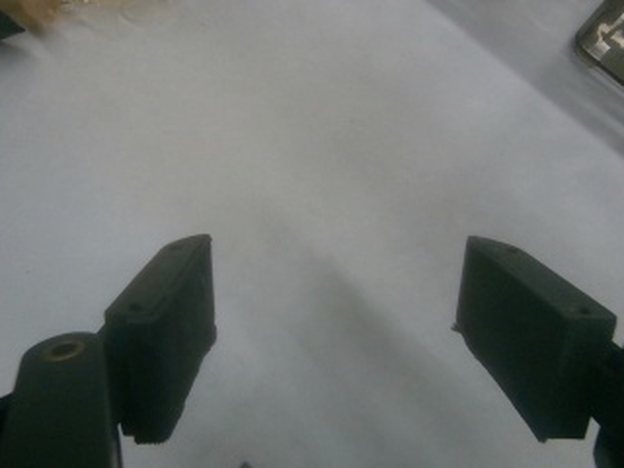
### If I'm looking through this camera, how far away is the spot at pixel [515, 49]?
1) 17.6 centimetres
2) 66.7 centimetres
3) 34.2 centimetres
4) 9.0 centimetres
1

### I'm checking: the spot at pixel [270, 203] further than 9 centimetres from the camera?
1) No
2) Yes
2

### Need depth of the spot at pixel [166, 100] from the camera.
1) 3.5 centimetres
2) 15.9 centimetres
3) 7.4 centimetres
2

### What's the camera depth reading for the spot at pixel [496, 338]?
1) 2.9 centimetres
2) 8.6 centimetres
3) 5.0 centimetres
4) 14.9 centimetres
2

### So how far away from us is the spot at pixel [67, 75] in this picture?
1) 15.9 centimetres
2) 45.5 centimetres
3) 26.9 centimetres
1

